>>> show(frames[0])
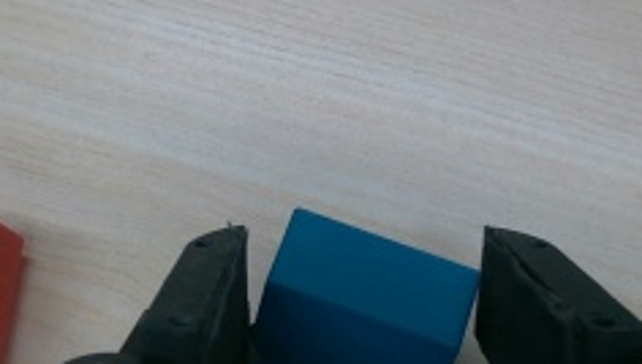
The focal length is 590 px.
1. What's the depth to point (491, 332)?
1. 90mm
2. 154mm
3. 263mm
1
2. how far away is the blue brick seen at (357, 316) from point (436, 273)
14mm
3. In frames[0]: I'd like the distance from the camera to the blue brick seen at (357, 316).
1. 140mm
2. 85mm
2
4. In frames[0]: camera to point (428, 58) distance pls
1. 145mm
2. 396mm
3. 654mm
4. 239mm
1
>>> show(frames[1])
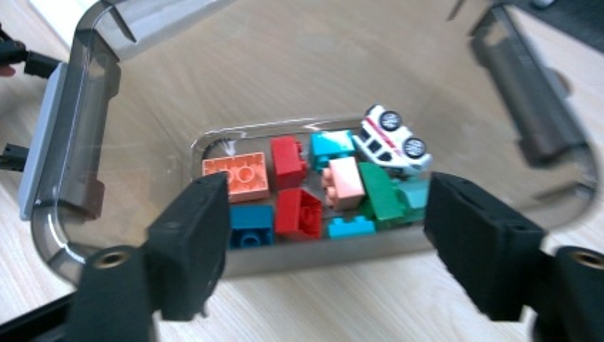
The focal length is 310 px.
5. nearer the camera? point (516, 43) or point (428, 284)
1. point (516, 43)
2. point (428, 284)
1
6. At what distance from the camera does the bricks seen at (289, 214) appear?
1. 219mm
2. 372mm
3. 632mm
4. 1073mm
1
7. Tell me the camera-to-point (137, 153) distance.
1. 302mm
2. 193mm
2
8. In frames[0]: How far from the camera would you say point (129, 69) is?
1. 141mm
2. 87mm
1
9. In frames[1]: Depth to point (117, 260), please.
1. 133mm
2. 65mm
2
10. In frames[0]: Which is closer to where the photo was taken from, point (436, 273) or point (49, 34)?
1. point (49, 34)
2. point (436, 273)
2
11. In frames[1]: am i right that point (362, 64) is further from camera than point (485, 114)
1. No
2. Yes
2
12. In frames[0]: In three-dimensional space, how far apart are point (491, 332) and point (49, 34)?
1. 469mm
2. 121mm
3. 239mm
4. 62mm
2
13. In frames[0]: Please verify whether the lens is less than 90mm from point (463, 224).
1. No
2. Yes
1
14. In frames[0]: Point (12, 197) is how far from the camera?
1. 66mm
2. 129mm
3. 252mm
2
